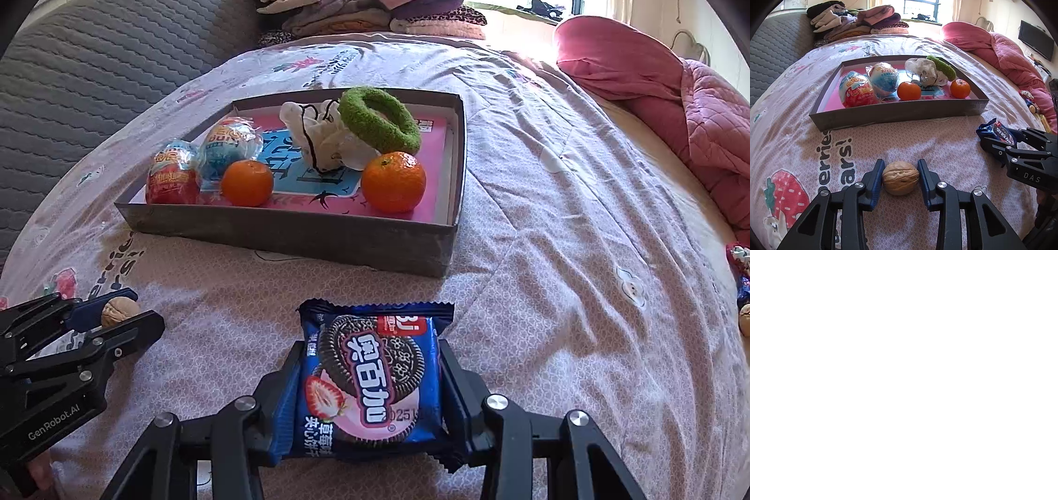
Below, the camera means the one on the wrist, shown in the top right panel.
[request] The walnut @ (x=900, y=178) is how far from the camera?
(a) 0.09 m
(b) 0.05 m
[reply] a
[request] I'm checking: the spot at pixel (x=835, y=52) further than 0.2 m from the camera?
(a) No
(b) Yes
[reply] b
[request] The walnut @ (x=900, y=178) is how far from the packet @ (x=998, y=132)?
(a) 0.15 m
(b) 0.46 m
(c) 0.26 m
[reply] a
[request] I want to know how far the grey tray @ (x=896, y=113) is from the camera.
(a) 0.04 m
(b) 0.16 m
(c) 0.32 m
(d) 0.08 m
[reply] b
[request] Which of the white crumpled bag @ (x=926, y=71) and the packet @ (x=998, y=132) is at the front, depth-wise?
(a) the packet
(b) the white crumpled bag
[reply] a
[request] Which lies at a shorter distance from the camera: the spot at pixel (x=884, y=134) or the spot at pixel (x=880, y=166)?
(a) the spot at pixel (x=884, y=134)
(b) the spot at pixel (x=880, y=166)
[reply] b
